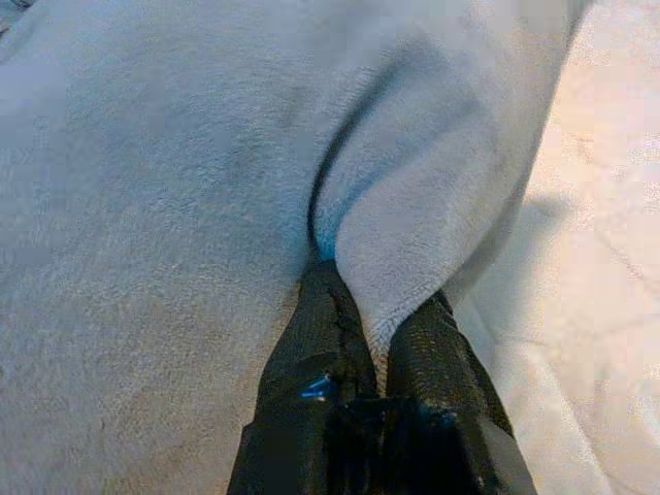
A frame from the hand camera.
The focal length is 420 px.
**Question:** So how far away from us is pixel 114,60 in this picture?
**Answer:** approx. 0.092 meters

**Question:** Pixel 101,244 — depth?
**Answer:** approx. 0.080 meters

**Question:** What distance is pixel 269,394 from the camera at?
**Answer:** approx. 0.064 meters

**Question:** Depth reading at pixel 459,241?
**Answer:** approx. 0.083 meters

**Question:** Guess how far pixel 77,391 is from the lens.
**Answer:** approx. 0.075 meters

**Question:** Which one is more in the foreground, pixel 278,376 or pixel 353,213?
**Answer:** pixel 278,376

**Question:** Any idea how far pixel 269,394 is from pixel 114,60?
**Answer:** approx. 0.080 meters

